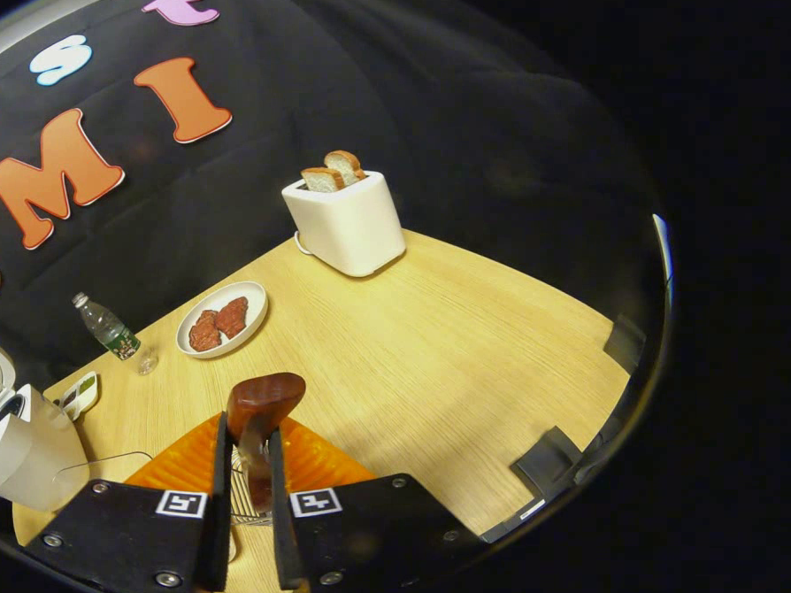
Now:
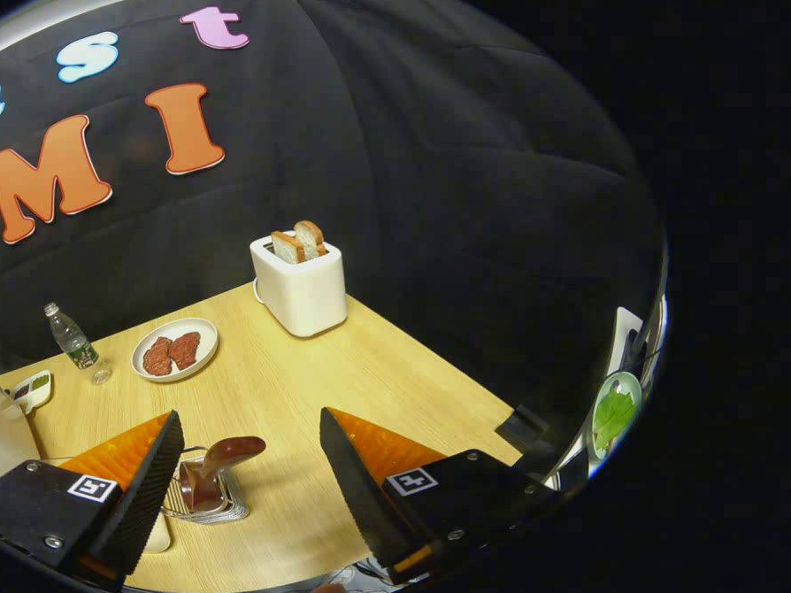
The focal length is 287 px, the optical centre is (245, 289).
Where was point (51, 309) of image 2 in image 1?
[80, 299]
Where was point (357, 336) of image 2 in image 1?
[423, 265]
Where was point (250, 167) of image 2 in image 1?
[260, 124]
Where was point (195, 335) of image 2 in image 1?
[241, 301]
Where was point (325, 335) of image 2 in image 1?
[387, 271]
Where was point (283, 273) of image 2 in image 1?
[324, 203]
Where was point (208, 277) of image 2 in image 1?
[244, 242]
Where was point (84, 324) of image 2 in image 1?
[123, 315]
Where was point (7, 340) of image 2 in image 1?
[53, 352]
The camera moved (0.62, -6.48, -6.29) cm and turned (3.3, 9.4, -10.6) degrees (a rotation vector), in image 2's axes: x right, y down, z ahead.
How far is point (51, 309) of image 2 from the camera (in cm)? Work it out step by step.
Match in image 1: (80, 299)
Lens distortion: too large to triangulate
Depth ≈ 47.7 cm
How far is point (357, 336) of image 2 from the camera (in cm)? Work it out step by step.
Match in image 1: (423, 265)
Lens distortion: too large to triangulate
Depth ≈ 46.6 cm
